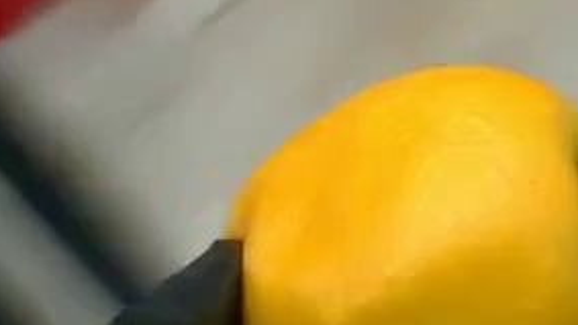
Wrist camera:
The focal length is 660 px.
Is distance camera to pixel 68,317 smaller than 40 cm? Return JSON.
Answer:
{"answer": true}
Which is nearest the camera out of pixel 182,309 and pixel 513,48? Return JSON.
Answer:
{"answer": "pixel 182,309"}
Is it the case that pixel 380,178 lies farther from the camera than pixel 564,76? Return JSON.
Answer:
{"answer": false}
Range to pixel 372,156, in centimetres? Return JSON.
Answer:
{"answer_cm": 9.1}
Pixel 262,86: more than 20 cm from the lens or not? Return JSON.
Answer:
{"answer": true}
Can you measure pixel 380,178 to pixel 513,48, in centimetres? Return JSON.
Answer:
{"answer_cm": 15.3}
